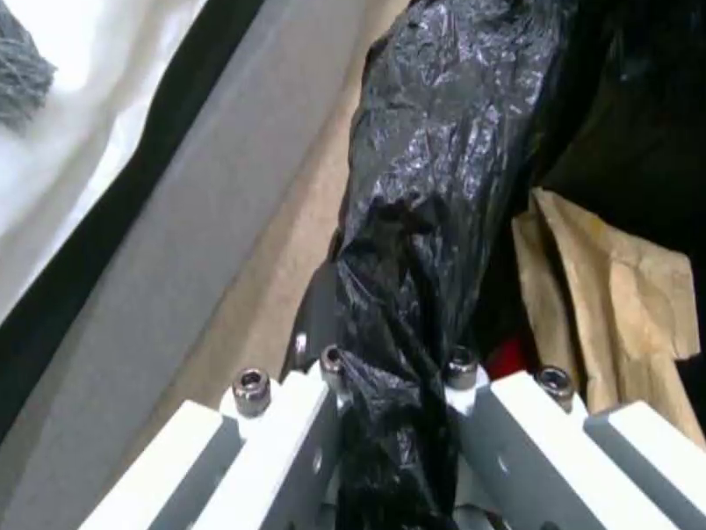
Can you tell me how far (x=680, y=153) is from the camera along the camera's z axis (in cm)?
18.0

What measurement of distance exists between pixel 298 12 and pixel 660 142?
0.47 metres

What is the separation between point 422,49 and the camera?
0.13 m

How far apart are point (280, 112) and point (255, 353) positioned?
23.7 centimetres

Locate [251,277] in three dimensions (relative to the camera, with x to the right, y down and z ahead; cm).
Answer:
(-13.7, 1.2, 57.7)

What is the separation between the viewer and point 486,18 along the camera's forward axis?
0.14m

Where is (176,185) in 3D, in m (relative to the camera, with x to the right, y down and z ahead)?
(-0.181, -0.062, 0.434)

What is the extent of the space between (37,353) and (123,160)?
142 millimetres

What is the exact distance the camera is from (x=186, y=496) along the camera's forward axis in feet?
0.25

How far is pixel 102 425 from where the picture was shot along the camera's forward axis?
445 millimetres

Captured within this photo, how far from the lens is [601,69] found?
0.16 metres

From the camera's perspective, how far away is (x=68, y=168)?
0.839 ft

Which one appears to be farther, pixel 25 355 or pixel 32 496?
pixel 32 496

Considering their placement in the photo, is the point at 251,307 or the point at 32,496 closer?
the point at 32,496

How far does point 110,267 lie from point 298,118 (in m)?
0.31

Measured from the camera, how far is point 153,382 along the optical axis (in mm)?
493

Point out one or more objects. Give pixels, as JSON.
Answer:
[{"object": "crumpled tan paper bag", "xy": [615, 300]}]
